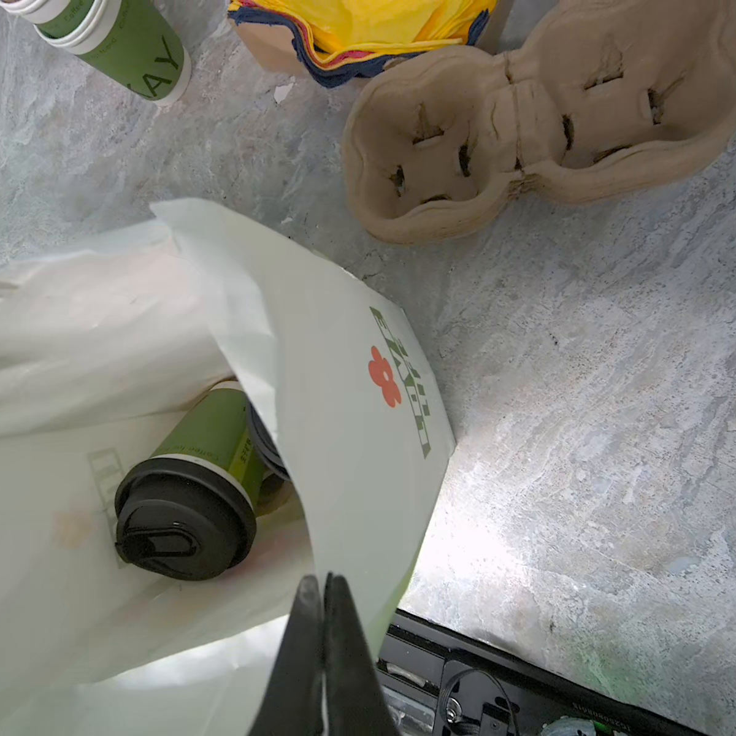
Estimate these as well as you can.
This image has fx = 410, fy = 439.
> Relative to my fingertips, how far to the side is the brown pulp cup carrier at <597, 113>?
right by 18.0 centimetres
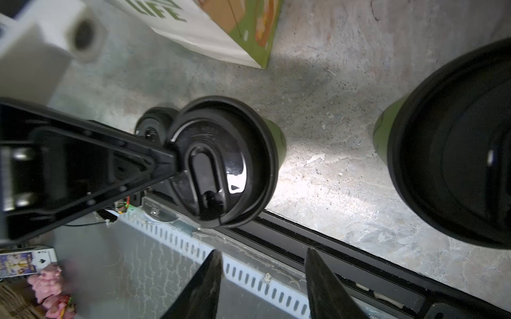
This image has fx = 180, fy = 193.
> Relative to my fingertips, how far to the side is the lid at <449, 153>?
right by 8.4 centimetres
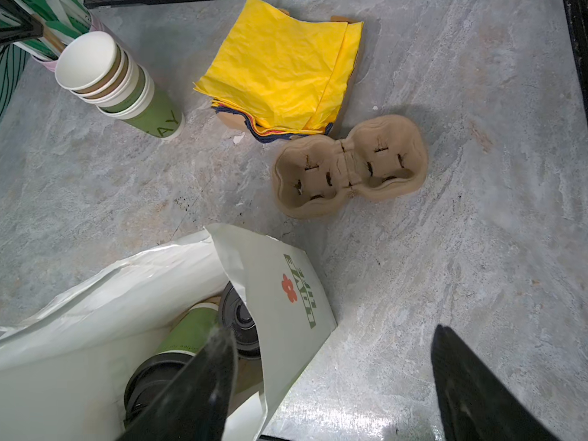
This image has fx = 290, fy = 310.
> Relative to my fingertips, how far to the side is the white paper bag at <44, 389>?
left by 23.6 centimetres
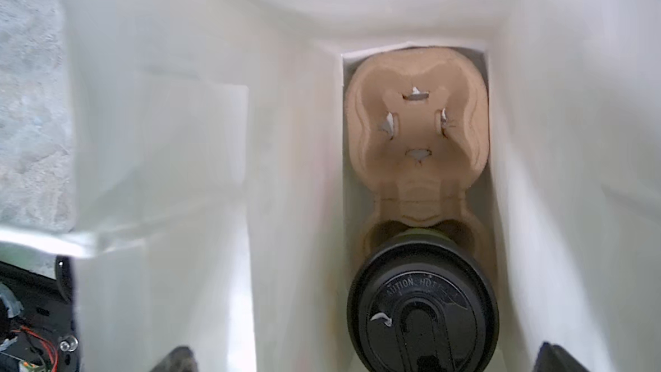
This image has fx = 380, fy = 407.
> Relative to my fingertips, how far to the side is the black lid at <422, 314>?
right by 3.5 centimetres
